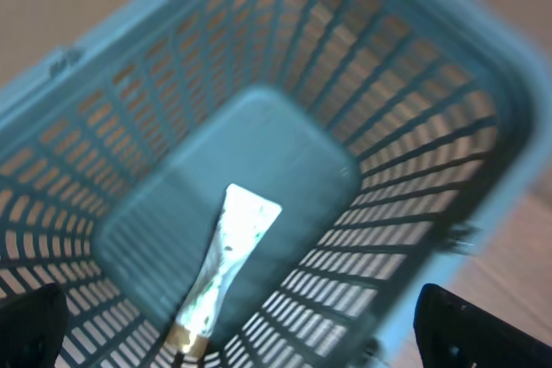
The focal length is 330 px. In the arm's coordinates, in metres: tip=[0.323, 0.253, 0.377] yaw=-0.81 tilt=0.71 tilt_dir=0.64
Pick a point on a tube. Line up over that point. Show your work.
Tube: at (248, 213)
Going straight down, the gripper lands at: (207, 275)
Offset right in the picture ≈ 0.052 m
Offset up in the picture ≈ 0.080 m
Picture right, in the arm's axes = (cos(yaw), sin(yaw)) = (cos(-0.81), sin(-0.81)) = (0.689, -0.724)
Picture up, in the arm's axes = (-sin(yaw), cos(yaw)) = (0.724, 0.689)
Move = offset right × picture right + offset up × picture up = 0.052 × (0.689, -0.724) + 0.080 × (0.724, 0.689) = (0.094, 0.017) m
Target = tip + move = (0.323, 0.253) + (0.094, 0.017) = (0.417, 0.270) m
Length of the move = √(0.094² + 0.017²) = 0.096 m
Already lined up (within 0.02 m)? 0.096 ≥ 0.02, so no
